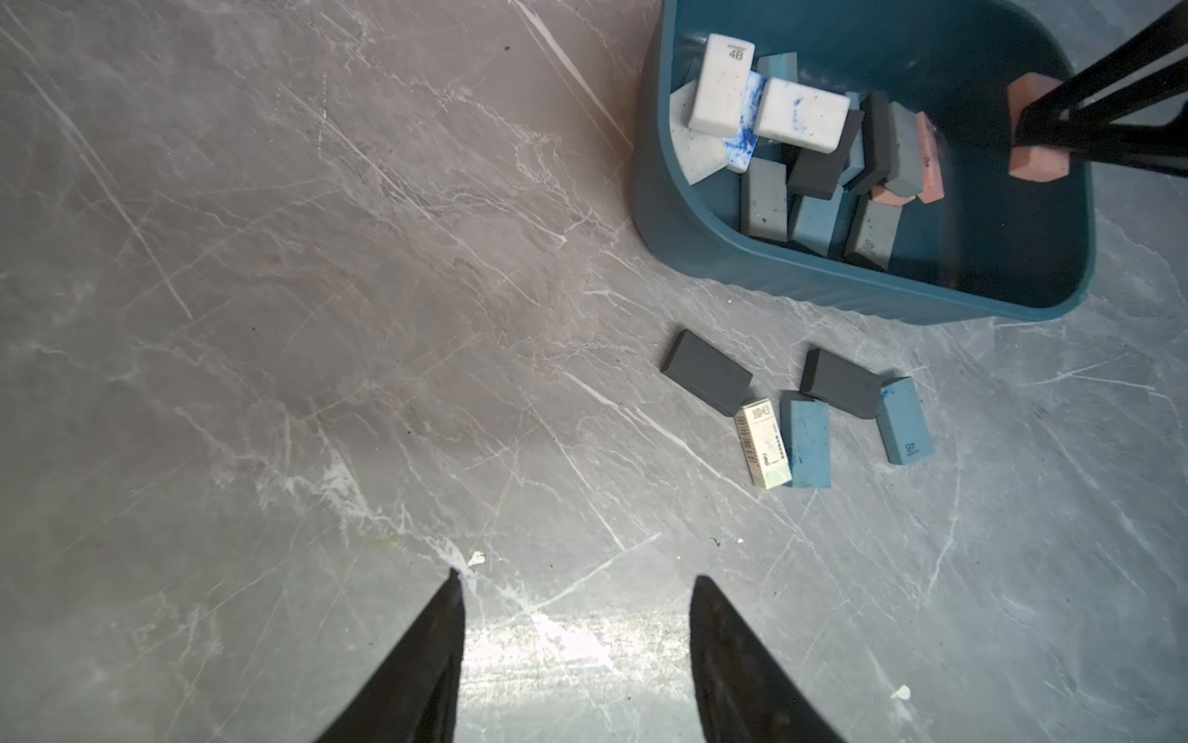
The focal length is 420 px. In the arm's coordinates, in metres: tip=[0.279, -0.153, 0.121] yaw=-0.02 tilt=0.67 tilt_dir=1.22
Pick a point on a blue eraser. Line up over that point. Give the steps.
Blue eraser: at (901, 416)
Going straight down, the gripper lands at: (525, 515)
Error right in the picture ≈ 0.217 m
Error up in the picture ≈ 0.045 m
Picture right, in the arm's axes = (cos(yaw), sin(yaw)) = (cos(-0.02), sin(-0.02)) = (1.000, -0.020)
Picture up, in the arm's axes = (-sin(yaw), cos(yaw)) = (0.020, 1.000)
Move = error right · picture right + error up · picture up = 0.217 · (1.000, -0.020) + 0.045 · (0.020, 1.000) = (0.218, 0.041) m
Target = tip + move = (0.279, -0.153) + (0.218, 0.041) = (0.497, -0.112) m
Length of the move = √(0.218² + 0.041²) = 0.222 m
Already lined up (within 0.02 m)? 0.222 ≥ 0.02, so no
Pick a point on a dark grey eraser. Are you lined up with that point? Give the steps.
Dark grey eraser: at (699, 367)
Going straight down, the gripper lands at: (525, 515)
Error right in the picture ≈ 0.089 m
Error up in the picture ≈ 0.069 m
Picture right, in the arm's axes = (cos(yaw), sin(yaw)) = (cos(-0.02), sin(-0.02)) = (1.000, -0.020)
Picture up, in the arm's axes = (-sin(yaw), cos(yaw)) = (0.020, 1.000)
Move = error right · picture right + error up · picture up = 0.089 · (1.000, -0.020) + 0.069 · (0.020, 1.000) = (0.090, 0.067) m
Target = tip + move = (0.279, -0.153) + (0.090, 0.067) = (0.369, -0.086) m
Length of the move = √(0.090² + 0.067²) = 0.112 m
Lined up (within 0.02 m)? 0.112 ≥ 0.02, so no
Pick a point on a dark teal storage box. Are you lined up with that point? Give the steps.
Dark teal storage box: at (1000, 241)
Going straight down, the gripper lands at: (525, 515)
Error right in the picture ≈ 0.278 m
Error up in the picture ≈ 0.143 m
Picture right, in the arm's axes = (cos(yaw), sin(yaw)) = (cos(-0.02), sin(-0.02)) = (1.000, -0.020)
Picture up, in the arm's axes = (-sin(yaw), cos(yaw)) = (0.020, 1.000)
Move = error right · picture right + error up · picture up = 0.278 · (1.000, -0.020) + 0.143 · (0.020, 1.000) = (0.281, 0.137) m
Target = tip + move = (0.279, -0.153) + (0.281, 0.137) = (0.560, -0.016) m
Length of the move = √(0.281² + 0.137²) = 0.313 m
Lined up (within 0.02 m)? 0.313 ≥ 0.02, so no
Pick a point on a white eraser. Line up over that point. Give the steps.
White eraser: at (715, 117)
Going straight down, the gripper lands at: (525, 515)
Error right in the picture ≈ 0.088 m
Error up in the picture ≈ 0.184 m
Picture right, in the arm's axes = (cos(yaw), sin(yaw)) = (cos(-0.02), sin(-0.02)) = (1.000, -0.020)
Picture up, in the arm's axes = (-sin(yaw), cos(yaw)) = (0.020, 1.000)
Move = error right · picture right + error up · picture up = 0.088 · (1.000, -0.020) + 0.184 · (0.020, 1.000) = (0.092, 0.182) m
Target = tip + move = (0.279, -0.153) + (0.092, 0.182) = (0.371, 0.029) m
Length of the move = √(0.092² + 0.182²) = 0.204 m
Already lined up (within 0.02 m)? 0.204 ≥ 0.02, so no
